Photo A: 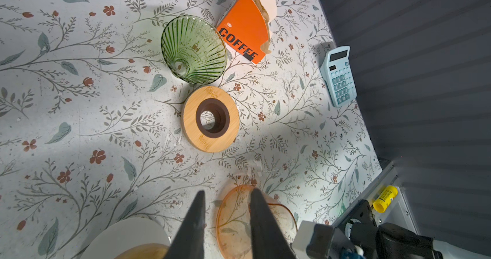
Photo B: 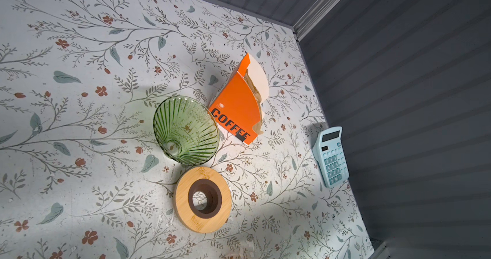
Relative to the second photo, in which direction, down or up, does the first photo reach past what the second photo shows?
down
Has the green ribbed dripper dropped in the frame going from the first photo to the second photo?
yes
